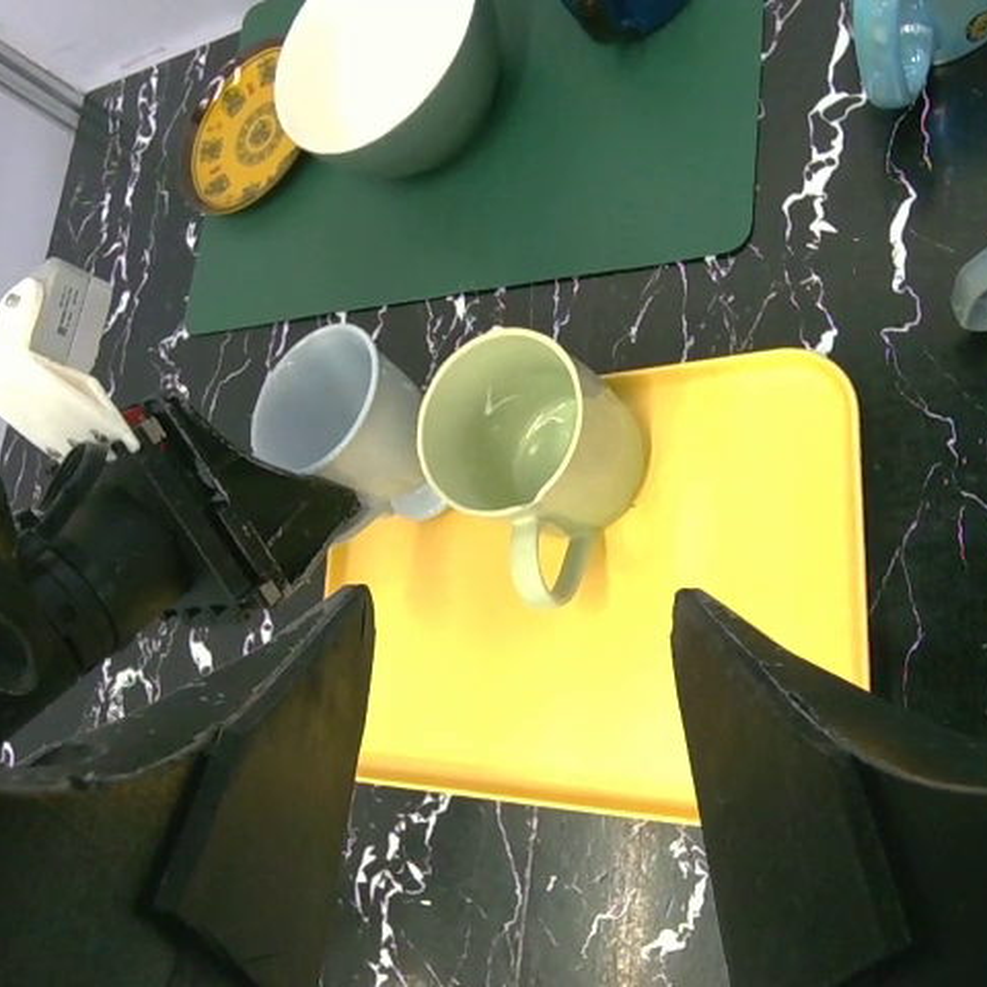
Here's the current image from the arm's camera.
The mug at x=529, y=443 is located 30.0 cm from the end effector's fingertips.
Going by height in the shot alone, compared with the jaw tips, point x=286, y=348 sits higher.
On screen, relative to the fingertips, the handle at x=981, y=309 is higher.
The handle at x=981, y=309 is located 27.9 cm from the end effector's fingertips.
